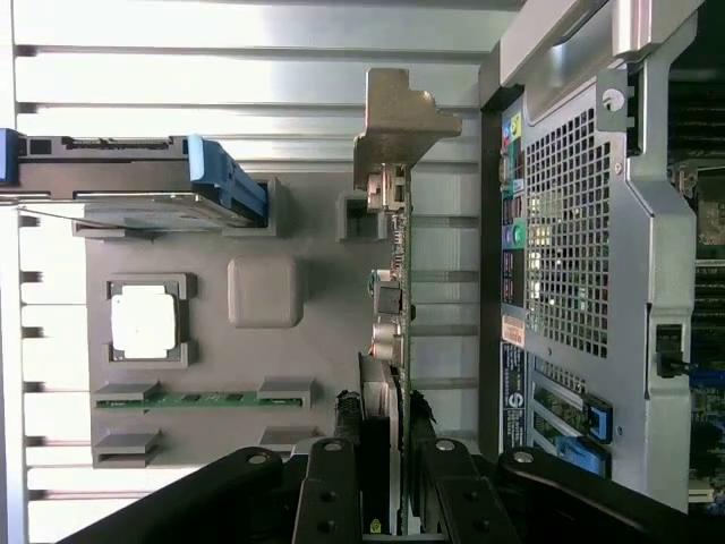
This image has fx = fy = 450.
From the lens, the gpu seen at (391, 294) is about 0.148 m away.
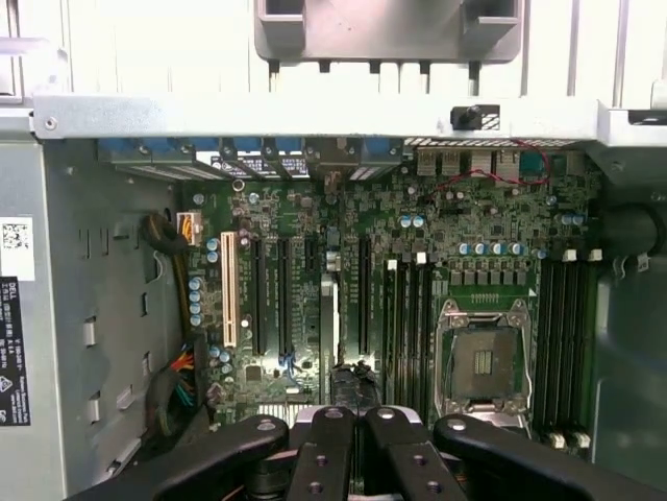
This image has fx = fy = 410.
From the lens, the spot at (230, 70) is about 0.320 m away.
